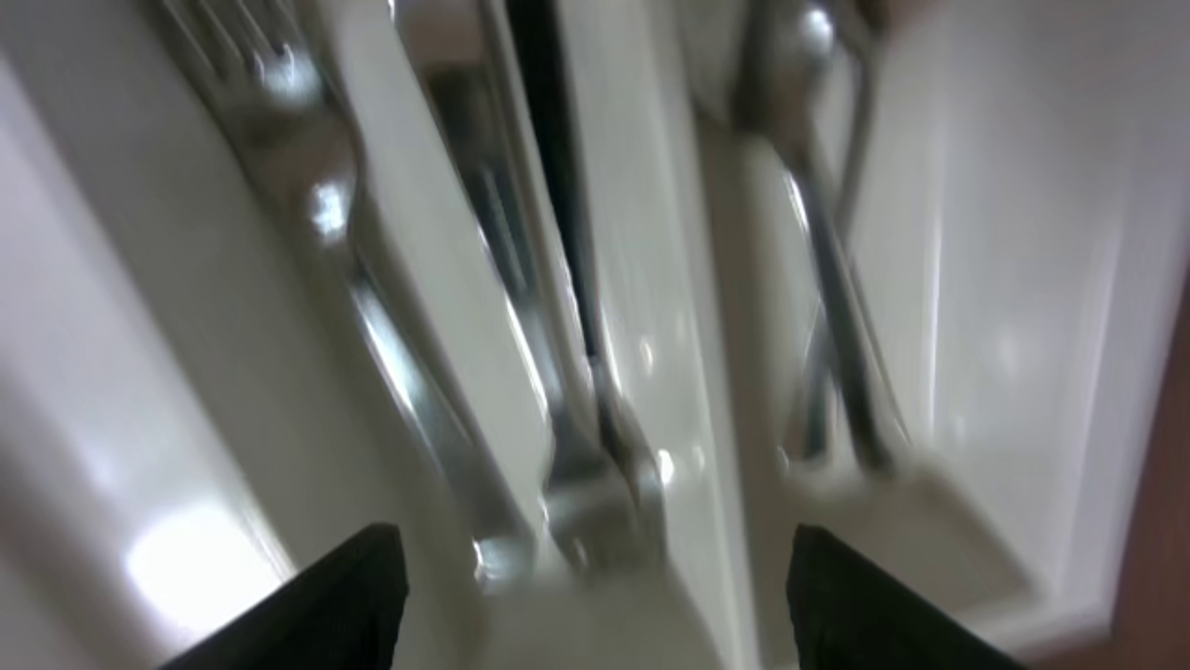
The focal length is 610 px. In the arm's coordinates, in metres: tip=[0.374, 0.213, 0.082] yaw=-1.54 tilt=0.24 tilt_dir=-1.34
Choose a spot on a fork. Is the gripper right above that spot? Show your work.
Fork: pixel (242, 49)
Going straight down, the gripper lands at: (522, 345)
Offset right in the picture ≈ -0.060 m
Offset up in the picture ≈ 0.077 m
Picture right, in the arm's axes = (cos(yaw), sin(yaw)) = (cos(-1.54), sin(-1.54)) = (0.031, -1.000)
Picture up, in the arm's axes = (-sin(yaw), cos(yaw)) = (1.000, 0.031)
Move = offset right · picture right + offset up · picture up = -0.060 · (0.031, -1.000) + 0.077 · (1.000, 0.031) = (0.075, 0.062) m
Target = tip + move = (0.374, 0.213) + (0.075, 0.062) = (0.449, 0.275) m
Length of the move = √(0.075² + 0.062²) = 0.097 m
Lined up (within 0.02 m)? 0.097 ≥ 0.02, so no
